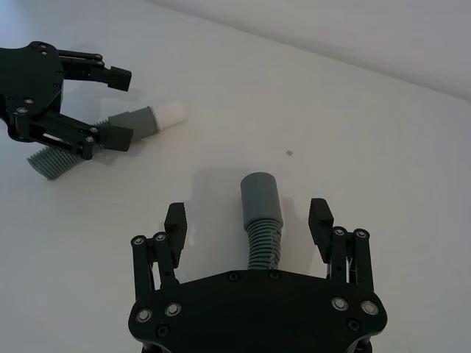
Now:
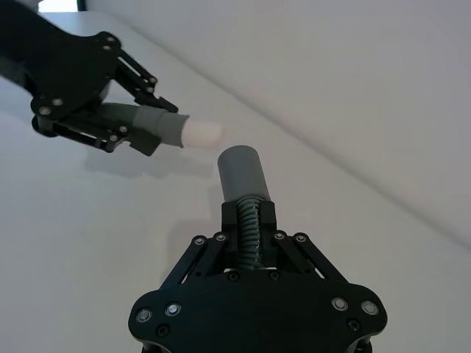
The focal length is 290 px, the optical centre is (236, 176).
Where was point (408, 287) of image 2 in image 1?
[434, 161]
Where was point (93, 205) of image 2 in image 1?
[73, 179]
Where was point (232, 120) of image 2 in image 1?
[196, 43]
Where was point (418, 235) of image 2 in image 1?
[433, 105]
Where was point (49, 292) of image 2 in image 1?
[60, 278]
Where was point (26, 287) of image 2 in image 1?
[34, 281]
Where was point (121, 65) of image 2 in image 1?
moved
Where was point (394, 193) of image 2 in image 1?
[398, 68]
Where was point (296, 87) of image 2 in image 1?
out of view
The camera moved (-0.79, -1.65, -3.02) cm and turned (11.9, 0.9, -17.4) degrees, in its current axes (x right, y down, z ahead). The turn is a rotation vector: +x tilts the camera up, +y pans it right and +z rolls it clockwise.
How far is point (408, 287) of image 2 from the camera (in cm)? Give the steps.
In image 1: (434, 161)
Lens distortion: small
Without the rotation = (434, 161) rotated by (-11.9, -0.9, 17.4) degrees = (420, 282)
Shift in x = 420 - 408 = 12 px
Pixels from centre = 420 - 236 = 184 px
Depth = (focal length * move right - pixels from centre * move ahead) / shift = (290 * (-0.79) - 184 * (-3.02)) / 12 = (-229.1 - (-555.68)) / 12 = 326.58 / 12 = 27.2 cm
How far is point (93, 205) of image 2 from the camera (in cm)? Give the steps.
In image 1: (73, 179)
Lens distortion: small
Without the rotation = (73, 179) rotated by (-11.9, -0.9, 17.4) degrees = (64, 189)
Shift in x = 64 - 93 = -29 px
Pixels from centre = 64 - 236 = -172 px
Depth = (focal length * move right - pixels from centre * move ahead) / shift = (290 * (-0.79) - (-172) * (-3.02)) / (-29) = (-229.1 - 519.44) / (-29) = -748.54 / (-29) = 25.8 cm
